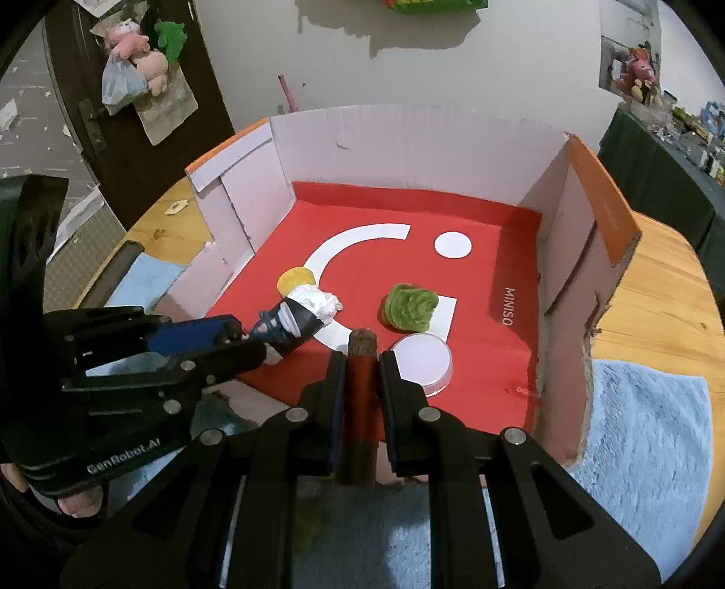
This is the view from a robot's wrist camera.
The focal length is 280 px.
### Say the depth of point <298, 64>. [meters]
0.914 meters or so.

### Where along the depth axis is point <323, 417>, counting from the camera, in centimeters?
Estimated at 7.8 centimeters.

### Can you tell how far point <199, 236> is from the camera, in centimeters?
Around 32.2 centimeters.

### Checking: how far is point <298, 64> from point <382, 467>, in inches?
Close to 53.8 inches.

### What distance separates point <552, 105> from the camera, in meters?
The depth is 0.683 meters.

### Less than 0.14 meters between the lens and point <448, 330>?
No

